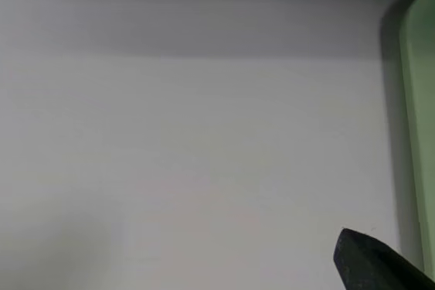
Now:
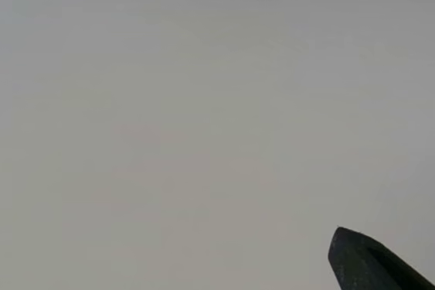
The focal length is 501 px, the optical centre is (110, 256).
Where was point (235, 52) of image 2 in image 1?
[89, 174]
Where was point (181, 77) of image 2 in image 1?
[20, 202]
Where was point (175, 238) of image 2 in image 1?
out of view
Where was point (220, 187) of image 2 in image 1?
out of view
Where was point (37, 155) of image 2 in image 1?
out of view
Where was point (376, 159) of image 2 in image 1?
out of view
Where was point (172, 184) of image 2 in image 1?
out of view
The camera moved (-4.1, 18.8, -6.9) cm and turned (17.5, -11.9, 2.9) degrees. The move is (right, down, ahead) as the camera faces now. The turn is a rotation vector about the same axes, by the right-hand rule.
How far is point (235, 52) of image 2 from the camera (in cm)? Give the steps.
Same point in image 1: (89, 174)
Lens distortion: small
Corrected for the turn = (89, 174) rotated by (-17.5, 11.9, -2.9) degrees = (194, 327)
Parallax in y = 327 - 52 = 275 px
Pixels from centre = 327 - 256 = 71 px
Depth = (focal length × move down - pixels from centre × move ahead) / parallax = (501 × 18.8 - 71 × (-6.9)) / 275 = (9418.8 - (-489.9)) / 275 = 9908.7 / 275 = 36.0 cm
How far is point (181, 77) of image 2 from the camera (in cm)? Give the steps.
Same point in image 1: (20, 202)
Lens distortion: small
Corrected for the turn = (20, 202) rotated by (-17.5, 11.9, -2.9) degrees = (127, 359)
Parallax in y = 359 - 77 = 282 px
Pixels from centre = 359 - 256 = 103 px
Depth = (focal length × move down - pixels from centre × move ahead) / parallax = (501 × 18.8 - 103 × (-6.9)) / 282 = (9418.8 - (-710.7)) / 282 = 10129.5 / 282 = 35.9 cm
